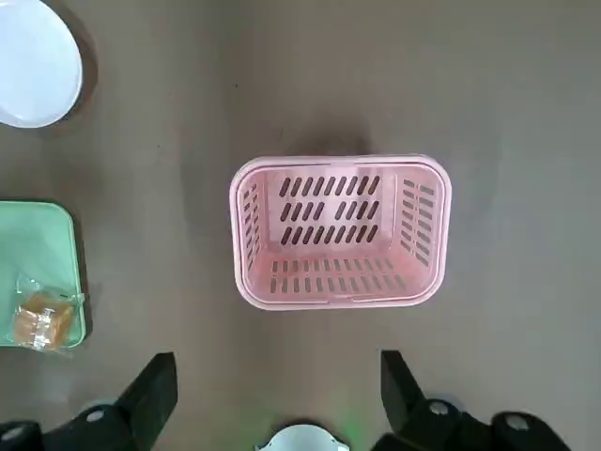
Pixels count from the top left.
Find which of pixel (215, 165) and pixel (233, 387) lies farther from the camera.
Pixel (233, 387)

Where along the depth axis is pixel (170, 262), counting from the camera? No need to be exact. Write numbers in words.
Sixty-three centimetres

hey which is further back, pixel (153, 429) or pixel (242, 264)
Pixel (242, 264)

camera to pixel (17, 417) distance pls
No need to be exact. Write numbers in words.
Seventy centimetres

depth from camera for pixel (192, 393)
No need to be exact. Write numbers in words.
Seventy centimetres

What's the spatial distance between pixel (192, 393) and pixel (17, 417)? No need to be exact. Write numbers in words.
Thirty-four centimetres

